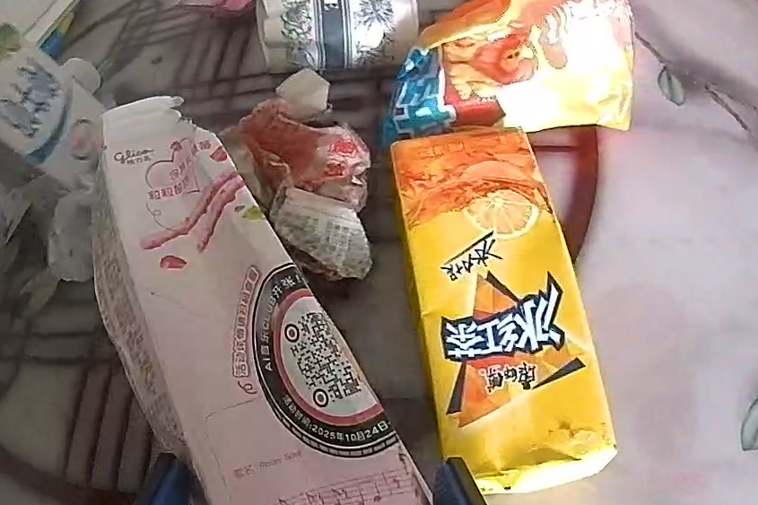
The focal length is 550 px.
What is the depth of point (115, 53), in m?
0.365
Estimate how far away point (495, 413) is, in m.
0.158
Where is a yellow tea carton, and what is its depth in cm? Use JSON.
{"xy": [499, 304], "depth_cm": 17.1}
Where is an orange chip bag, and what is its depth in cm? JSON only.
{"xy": [535, 44], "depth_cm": 19.5}
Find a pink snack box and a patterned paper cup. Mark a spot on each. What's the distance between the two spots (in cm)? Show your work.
Pink snack box: at (257, 394), depth ~ 11.4 cm
Patterned paper cup: at (337, 17), depth ~ 25.3 cm
Difference across the image ~ 17.9 cm
Depth difference = 25.3 - 11.4 = 13.9 cm
Total distance = sqrt(difference across the image**2 + depth difference**2) = sqrt(17.9**2 + 13.9**2) = 22.7 cm
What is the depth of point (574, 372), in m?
0.155
